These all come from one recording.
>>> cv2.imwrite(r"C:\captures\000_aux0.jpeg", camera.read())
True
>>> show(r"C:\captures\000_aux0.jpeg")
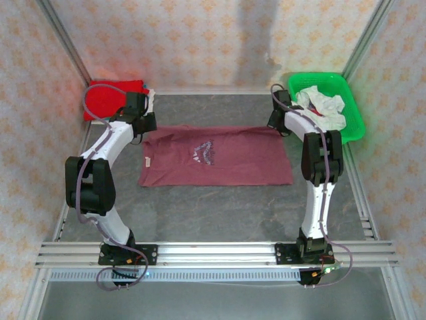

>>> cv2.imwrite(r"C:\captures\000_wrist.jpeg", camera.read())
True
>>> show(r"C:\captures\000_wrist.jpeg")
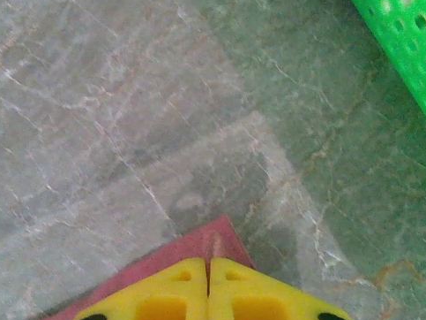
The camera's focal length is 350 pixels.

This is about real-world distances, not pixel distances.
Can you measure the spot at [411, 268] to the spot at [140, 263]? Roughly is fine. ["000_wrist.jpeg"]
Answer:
0.10 m
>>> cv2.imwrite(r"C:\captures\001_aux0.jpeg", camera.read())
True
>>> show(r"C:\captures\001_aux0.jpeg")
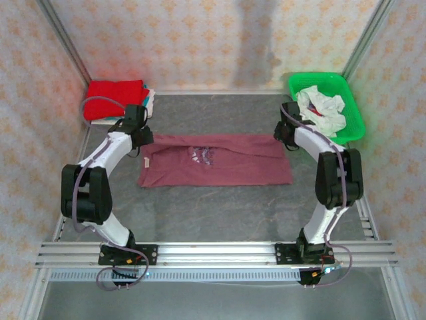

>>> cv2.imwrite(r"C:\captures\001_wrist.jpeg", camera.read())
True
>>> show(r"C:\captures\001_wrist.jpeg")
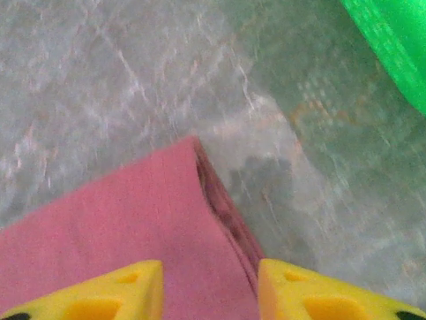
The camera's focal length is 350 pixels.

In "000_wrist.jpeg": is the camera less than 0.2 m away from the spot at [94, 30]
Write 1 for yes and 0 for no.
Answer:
1
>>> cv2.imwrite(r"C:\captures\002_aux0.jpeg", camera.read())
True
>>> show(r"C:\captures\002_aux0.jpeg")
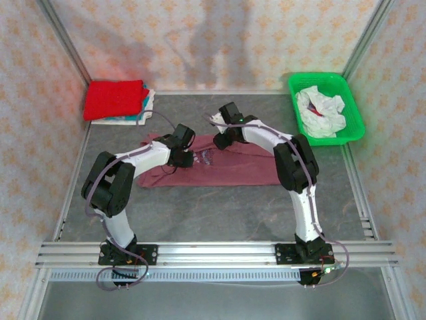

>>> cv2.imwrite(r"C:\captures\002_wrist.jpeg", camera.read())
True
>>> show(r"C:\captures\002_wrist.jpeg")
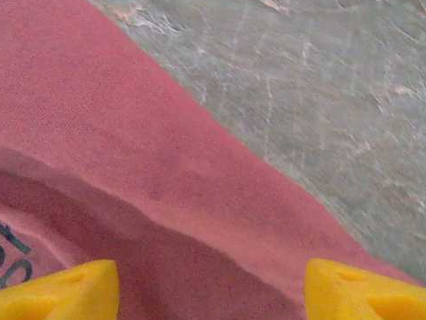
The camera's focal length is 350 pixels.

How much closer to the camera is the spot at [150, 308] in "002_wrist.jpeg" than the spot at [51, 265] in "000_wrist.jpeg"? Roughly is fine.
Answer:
0.02 m
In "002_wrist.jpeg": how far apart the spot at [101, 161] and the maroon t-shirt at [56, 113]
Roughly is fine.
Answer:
0.02 m
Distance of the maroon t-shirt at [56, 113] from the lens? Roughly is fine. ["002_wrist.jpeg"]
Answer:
0.12 m
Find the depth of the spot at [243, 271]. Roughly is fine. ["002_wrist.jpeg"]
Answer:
0.12 m
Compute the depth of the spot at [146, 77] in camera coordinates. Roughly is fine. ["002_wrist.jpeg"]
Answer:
0.12 m
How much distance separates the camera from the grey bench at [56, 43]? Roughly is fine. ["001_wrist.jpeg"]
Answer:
0.18 m
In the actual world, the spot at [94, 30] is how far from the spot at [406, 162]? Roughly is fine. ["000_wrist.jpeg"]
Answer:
0.14 m
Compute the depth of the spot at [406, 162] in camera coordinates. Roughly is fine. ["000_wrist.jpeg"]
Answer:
0.13 m
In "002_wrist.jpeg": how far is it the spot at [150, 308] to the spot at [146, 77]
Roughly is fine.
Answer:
0.08 m
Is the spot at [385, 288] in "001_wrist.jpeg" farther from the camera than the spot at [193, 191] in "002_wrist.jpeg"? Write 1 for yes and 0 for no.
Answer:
1
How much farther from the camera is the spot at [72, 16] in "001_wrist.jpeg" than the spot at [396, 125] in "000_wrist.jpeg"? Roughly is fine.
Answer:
0.05 m
